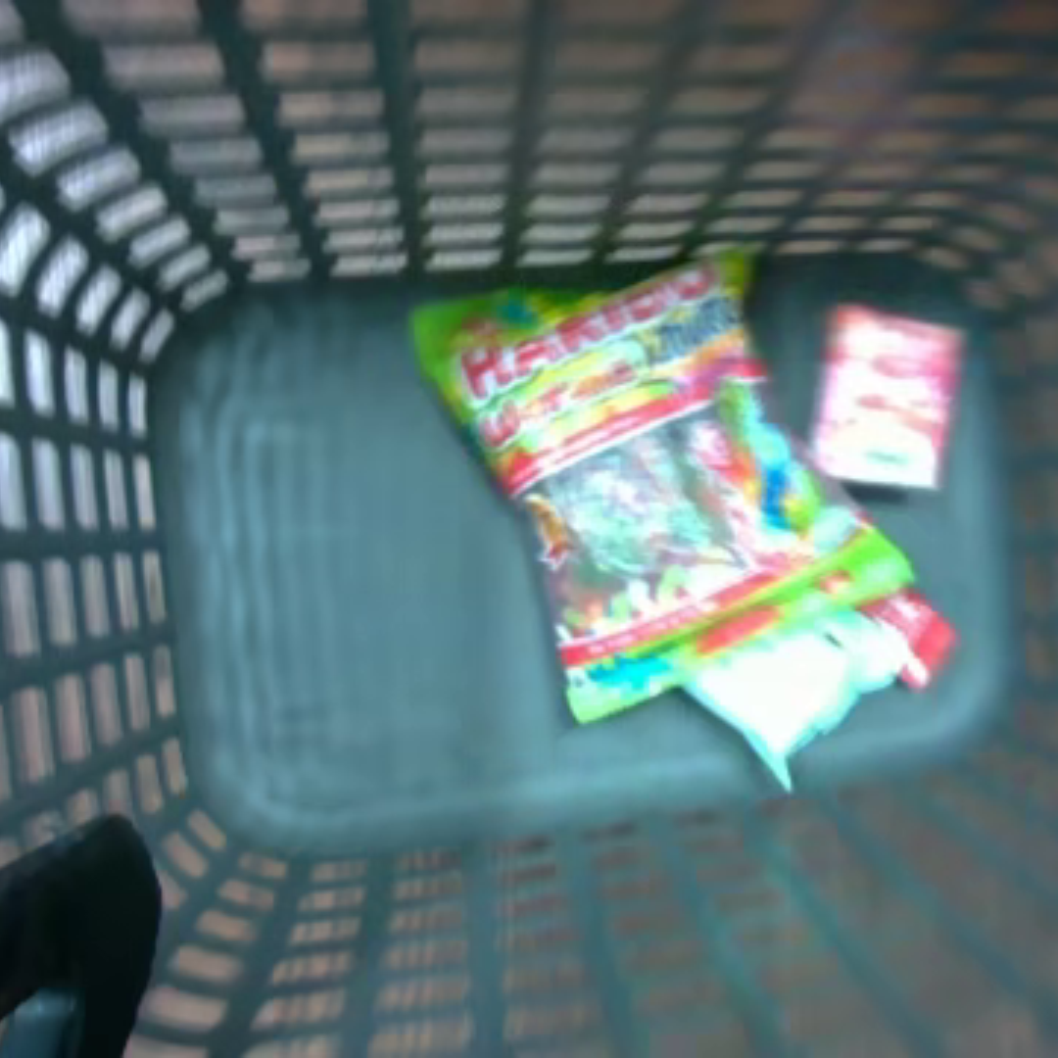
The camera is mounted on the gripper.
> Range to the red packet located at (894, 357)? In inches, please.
16.2 inches or so.
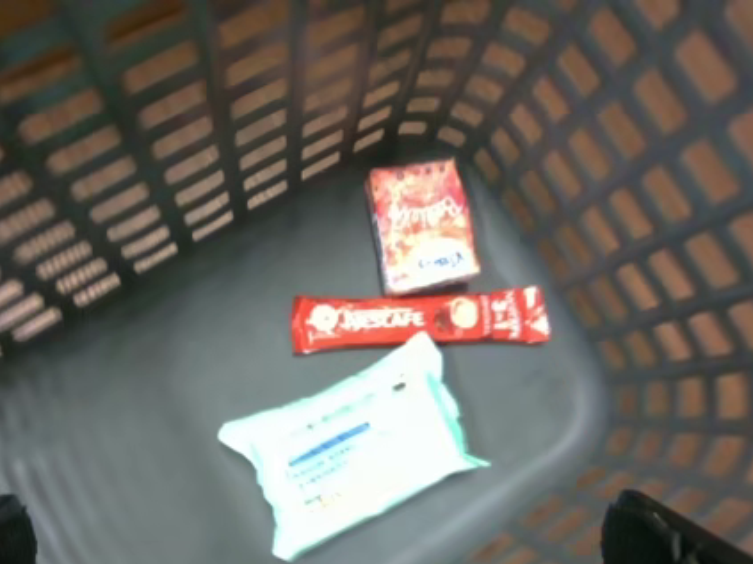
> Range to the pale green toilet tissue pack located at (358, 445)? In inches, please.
12.5 inches or so.
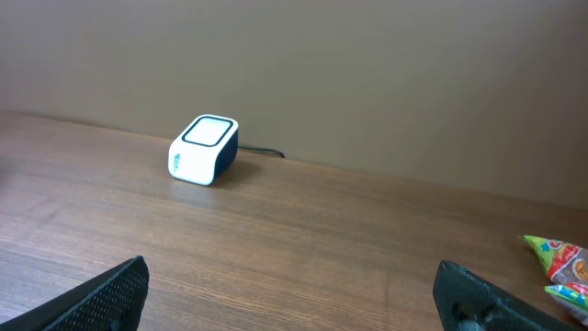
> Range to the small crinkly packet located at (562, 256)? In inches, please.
14.4 inches or so.
